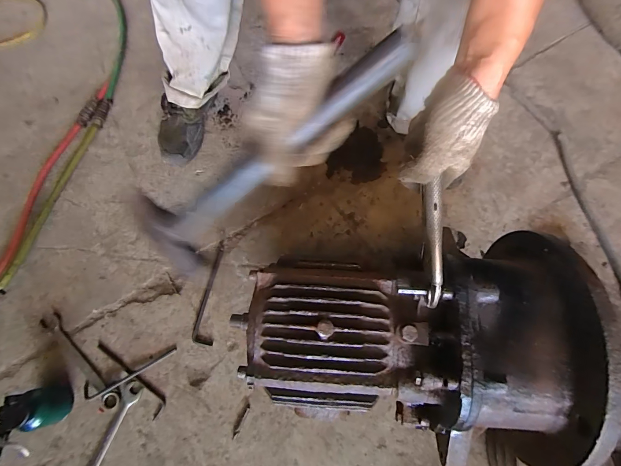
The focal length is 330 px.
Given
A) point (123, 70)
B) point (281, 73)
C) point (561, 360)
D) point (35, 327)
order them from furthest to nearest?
point (123, 70) → point (35, 327) → point (561, 360) → point (281, 73)

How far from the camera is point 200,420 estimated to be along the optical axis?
57.7 cm

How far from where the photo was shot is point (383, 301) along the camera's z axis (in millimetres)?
431

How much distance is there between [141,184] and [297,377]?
1.825ft

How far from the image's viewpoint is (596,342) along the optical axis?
321 mm

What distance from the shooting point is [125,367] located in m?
0.61

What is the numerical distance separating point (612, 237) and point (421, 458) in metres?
0.60

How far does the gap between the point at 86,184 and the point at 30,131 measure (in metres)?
0.21

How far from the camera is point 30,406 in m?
0.52

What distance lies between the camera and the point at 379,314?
42.3 centimetres

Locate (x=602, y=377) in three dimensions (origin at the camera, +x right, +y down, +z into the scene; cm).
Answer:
(28.0, 13.8, 31.2)

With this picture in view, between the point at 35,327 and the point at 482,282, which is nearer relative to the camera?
the point at 482,282

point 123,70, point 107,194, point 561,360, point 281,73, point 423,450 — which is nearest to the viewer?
point 281,73

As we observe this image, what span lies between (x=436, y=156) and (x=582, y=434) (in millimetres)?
318

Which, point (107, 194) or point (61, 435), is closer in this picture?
point (61, 435)

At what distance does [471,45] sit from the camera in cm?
31.4

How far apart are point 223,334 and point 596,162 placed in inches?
35.49

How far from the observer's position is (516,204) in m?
0.71

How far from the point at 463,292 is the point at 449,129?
0.607 feet

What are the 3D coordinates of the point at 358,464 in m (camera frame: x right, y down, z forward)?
(0.081, 0.392, 0.551)

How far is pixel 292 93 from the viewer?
0.29m

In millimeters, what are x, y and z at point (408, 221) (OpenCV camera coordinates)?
(208, -24, 696)

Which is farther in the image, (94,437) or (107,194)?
(107,194)
